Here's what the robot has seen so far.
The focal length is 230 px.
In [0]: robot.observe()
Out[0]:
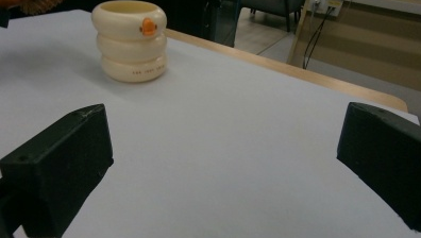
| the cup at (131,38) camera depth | 304 mm |
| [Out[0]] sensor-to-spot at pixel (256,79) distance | 400 mm |
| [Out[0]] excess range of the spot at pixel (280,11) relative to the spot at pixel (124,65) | 2834 mm |
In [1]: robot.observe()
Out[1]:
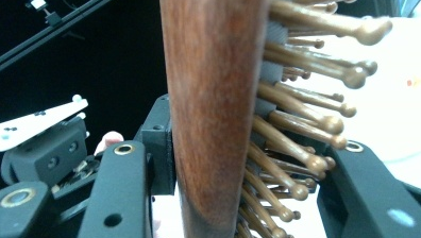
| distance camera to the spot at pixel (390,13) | 1268 mm |
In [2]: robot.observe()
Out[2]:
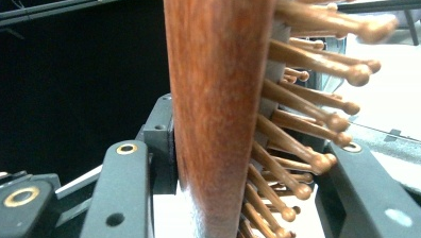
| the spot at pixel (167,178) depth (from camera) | 86 mm |
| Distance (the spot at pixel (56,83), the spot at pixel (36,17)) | 289 mm |
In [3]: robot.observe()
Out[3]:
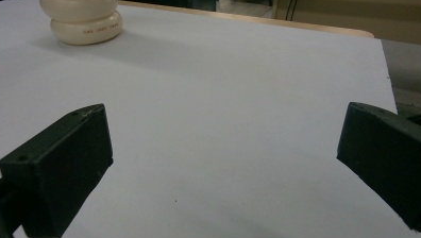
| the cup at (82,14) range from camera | 307 mm |
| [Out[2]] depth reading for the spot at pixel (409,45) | 2589 mm |
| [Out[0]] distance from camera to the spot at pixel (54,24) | 519 mm |
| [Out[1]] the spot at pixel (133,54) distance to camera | 1134 mm |
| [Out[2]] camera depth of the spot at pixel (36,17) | 845 mm |
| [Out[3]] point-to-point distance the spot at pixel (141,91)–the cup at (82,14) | 166 mm |
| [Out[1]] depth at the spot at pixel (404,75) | 277 mm |
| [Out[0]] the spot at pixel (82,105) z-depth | 294 mm |
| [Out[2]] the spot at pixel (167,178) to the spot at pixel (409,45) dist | 3474 mm |
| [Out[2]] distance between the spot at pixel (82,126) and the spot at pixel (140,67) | 419 mm |
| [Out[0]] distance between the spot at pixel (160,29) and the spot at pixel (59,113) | 172 mm |
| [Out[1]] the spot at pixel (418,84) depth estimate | 258 mm |
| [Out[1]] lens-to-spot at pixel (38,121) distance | 175 mm |
